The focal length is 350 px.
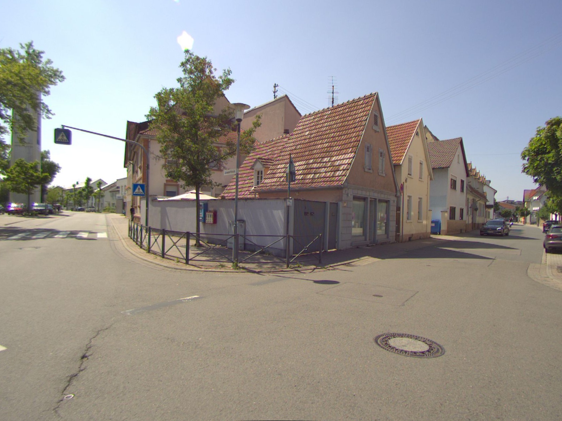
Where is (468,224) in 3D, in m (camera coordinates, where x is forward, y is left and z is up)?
(42.56, -23.05, -1.59)

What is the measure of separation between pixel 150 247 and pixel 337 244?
7.73m

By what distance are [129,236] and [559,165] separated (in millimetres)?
17955

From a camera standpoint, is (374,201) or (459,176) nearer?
(374,201)

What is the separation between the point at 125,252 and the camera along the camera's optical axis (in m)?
12.3

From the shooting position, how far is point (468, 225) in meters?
42.6

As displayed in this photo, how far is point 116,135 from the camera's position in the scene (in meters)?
21.3

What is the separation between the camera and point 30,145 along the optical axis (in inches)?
2690

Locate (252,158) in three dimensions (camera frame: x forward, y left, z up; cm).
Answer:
(2205, 181, 319)

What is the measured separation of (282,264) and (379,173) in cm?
1050

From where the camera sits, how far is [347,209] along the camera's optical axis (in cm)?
1583

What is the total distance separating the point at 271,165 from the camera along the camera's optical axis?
20531 millimetres

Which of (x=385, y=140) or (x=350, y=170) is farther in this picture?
(x=385, y=140)

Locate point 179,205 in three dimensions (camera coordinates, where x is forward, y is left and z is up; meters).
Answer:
(18.70, 5.49, 0.29)

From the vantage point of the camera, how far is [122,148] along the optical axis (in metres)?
50.9

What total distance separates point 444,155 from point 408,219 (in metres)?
12.5

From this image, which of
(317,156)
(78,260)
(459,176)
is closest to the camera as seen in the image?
(78,260)

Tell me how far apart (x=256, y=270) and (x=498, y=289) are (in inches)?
230

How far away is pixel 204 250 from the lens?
40.9 ft

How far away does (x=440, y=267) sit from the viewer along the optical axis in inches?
423

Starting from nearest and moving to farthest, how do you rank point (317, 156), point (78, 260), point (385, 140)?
point (78, 260), point (317, 156), point (385, 140)

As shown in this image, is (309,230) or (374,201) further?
(374,201)

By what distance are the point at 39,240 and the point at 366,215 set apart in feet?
50.4
